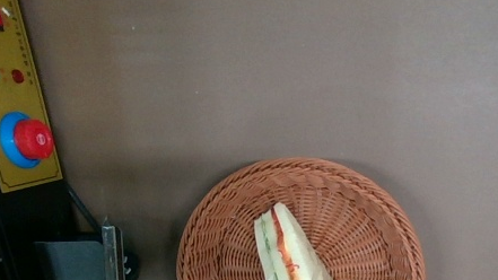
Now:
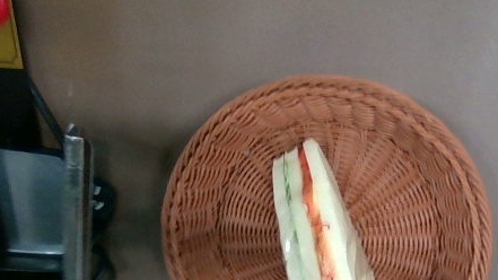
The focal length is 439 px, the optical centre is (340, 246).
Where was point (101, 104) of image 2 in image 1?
[121, 195]
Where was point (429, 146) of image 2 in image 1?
[365, 197]
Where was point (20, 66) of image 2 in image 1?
[61, 176]
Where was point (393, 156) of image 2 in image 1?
[343, 205]
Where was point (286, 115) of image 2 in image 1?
[259, 187]
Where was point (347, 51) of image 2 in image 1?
[297, 133]
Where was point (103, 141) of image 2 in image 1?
[126, 223]
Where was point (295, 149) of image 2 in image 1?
[269, 211]
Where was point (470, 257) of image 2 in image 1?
[410, 273]
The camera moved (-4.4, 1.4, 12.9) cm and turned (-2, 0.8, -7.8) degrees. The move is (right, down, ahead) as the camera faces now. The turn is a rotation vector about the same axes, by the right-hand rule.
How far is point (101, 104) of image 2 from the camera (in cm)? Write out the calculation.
In image 1: (121, 195)
Lens distortion: small
With the camera's turn undone = (121, 195) rotated by (2, -0.8, 7.8) degrees = (122, 149)
Disparity in y = 149 - 104 = 45 px
Pixels from centre = 149 - 246 = -97 px
Depth = (focal length * move down - pixels from centre * move ahead) / disparity = (439 * 1.4 - (-97) * 12.9) / 45 = (614.6 - (-1251.3)) / 45 = 1865.9 / 45 = 41.5 cm
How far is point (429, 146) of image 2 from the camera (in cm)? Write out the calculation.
In image 1: (365, 197)
Lens distortion: small
With the camera's turn undone = (365, 197) rotated by (2, -0.8, 7.8) degrees = (366, 185)
Disparity in x = 366 - 429 = -63 px
Pixels from centre = 366 - 340 = 26 px
Depth = (focal length * move right - pixels from centre * move ahead) / disparity = (439 * (-4.4) - 26 * 12.9) / (-63) = (-1931.6 - 335.4) / (-63) = -2267 / (-63) = 36.0 cm
